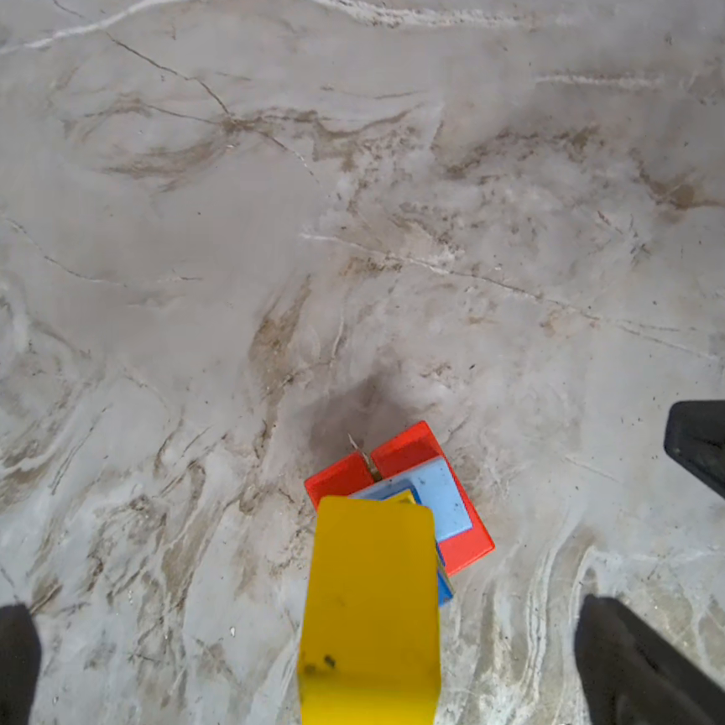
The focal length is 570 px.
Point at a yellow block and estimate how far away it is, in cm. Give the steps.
Location: (367, 645)
Opposite edges: (303, 625), (438, 639)
Size in the image = √((438 − 303)² + (639 − 625)²) = 136 px
True size ≈ 2.9 cm
Depth = focal length × true size / size in the image = 570 × 2.9 / 136 = 12.2 cm
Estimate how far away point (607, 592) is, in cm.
28.1
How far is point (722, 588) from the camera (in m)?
0.276
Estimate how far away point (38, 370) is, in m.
0.338
